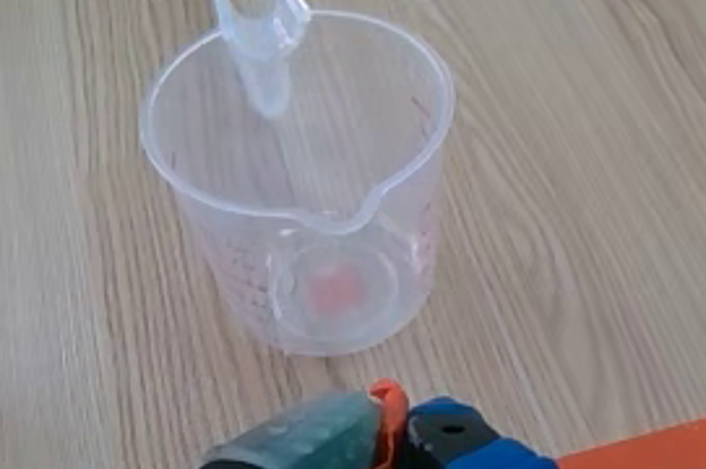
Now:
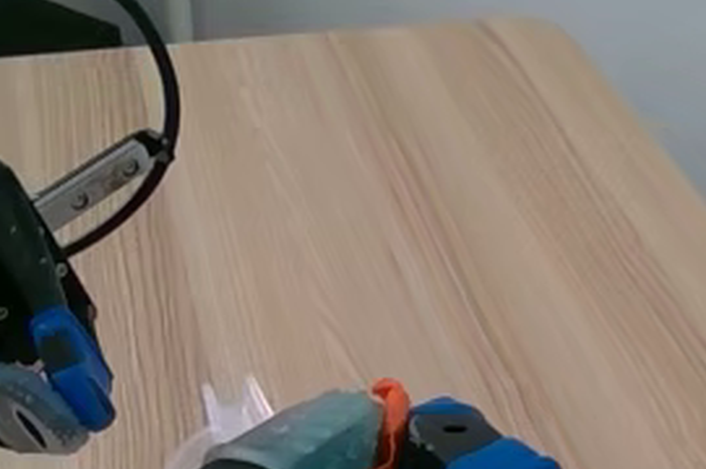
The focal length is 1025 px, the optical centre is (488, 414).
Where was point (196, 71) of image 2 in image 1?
out of view
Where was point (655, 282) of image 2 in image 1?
out of view
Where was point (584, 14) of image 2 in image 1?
out of view
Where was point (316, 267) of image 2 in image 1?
out of view
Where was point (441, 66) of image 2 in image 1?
out of view
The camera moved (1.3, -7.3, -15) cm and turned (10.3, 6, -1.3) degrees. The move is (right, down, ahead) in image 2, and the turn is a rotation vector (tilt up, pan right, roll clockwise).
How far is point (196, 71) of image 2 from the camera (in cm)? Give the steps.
Match in image 1: out of view, so can't triangulate
Depth ≈ 84.7 cm
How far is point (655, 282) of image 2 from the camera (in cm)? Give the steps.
Match in image 1: out of view, so can't triangulate
Depth ≈ 71.6 cm
